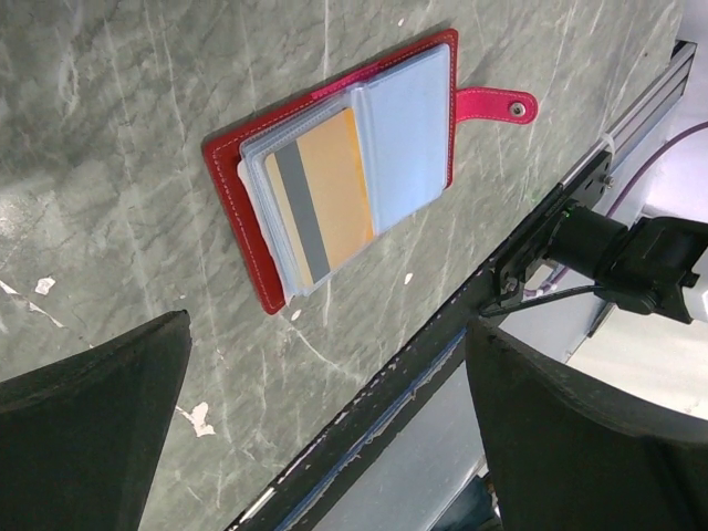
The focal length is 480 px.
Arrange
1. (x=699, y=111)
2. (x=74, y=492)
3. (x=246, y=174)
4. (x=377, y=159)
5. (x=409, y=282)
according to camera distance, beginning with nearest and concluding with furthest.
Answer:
(x=74, y=492) < (x=246, y=174) < (x=377, y=159) < (x=409, y=282) < (x=699, y=111)

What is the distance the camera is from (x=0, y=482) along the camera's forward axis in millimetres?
67

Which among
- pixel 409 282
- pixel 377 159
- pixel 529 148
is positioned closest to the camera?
pixel 377 159

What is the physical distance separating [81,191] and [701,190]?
2.596 feet

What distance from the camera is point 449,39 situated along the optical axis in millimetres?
264

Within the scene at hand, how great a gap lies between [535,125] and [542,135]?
2.1 centimetres

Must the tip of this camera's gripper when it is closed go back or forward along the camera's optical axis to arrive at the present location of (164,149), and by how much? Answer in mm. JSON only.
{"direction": "forward", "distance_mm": 39}

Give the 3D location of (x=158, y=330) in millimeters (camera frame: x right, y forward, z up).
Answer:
(-51, 124, -17)

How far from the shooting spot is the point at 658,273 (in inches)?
16.08

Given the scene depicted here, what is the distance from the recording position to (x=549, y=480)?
88 millimetres

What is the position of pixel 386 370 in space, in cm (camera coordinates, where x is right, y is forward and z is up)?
(2.8, 41.5, -9.1)

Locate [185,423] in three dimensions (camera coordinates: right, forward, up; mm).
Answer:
(-97, 272, -91)

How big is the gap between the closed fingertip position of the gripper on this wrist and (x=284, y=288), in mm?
111

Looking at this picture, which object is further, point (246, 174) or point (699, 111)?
point (699, 111)

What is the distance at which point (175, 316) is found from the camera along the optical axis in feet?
0.455

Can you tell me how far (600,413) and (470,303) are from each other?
40.1 centimetres

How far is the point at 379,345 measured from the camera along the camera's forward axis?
0.386m

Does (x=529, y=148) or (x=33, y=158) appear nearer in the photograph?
(x=33, y=158)

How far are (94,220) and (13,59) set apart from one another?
0.198ft

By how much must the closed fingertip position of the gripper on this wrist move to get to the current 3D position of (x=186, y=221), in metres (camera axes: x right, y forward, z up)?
(-0.066, 0.061, 0.038)

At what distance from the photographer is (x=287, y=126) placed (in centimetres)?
21.4

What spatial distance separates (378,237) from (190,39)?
0.172m

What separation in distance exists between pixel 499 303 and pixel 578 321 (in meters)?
0.414

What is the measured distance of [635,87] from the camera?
0.509 m

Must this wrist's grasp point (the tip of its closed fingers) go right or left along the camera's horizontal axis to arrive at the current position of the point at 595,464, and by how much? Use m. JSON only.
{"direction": "right", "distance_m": 0.045}

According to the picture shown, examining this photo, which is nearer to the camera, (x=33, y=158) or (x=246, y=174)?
(x=33, y=158)

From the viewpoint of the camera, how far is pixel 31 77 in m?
0.148
